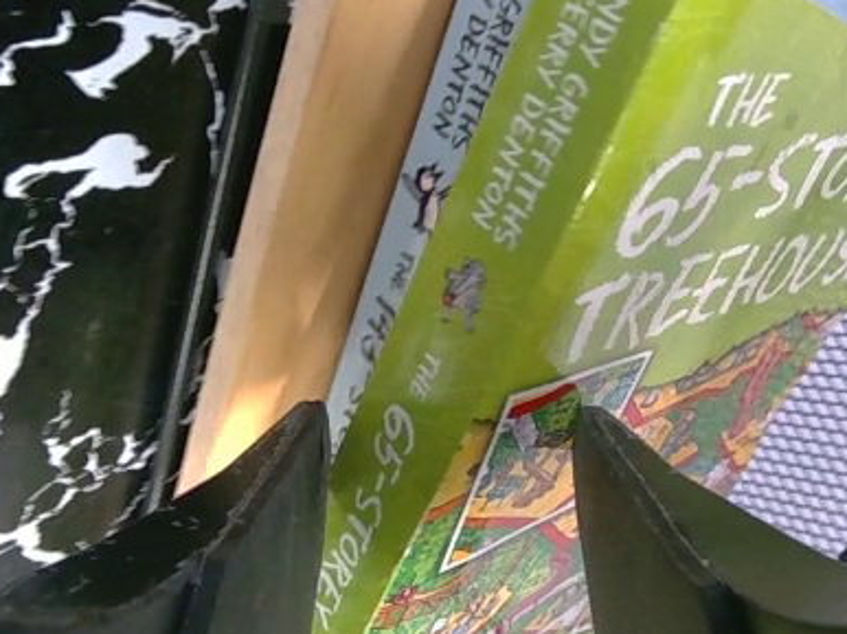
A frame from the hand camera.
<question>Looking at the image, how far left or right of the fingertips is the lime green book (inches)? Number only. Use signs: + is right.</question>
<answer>1.5</answer>
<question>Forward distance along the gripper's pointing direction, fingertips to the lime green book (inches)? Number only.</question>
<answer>0.6</answer>
